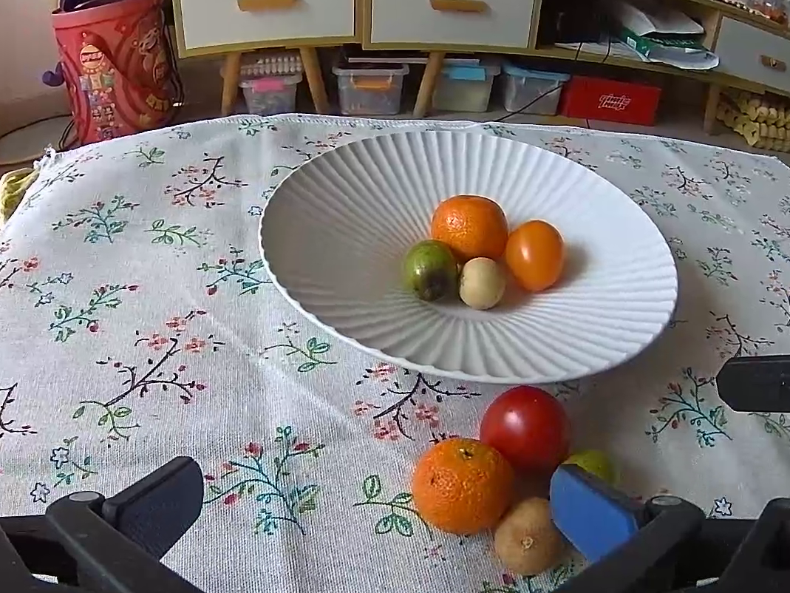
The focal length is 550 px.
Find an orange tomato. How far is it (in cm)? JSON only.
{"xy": [535, 251], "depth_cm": 26.6}
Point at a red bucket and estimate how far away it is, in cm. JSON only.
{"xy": [117, 68], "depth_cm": 97.5}
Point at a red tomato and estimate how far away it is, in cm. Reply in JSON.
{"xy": [527, 425], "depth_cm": 19.6}
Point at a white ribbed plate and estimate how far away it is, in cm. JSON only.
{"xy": [338, 228], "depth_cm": 28.8}
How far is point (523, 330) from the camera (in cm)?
25.0
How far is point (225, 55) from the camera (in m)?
1.038
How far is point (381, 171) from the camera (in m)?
0.320
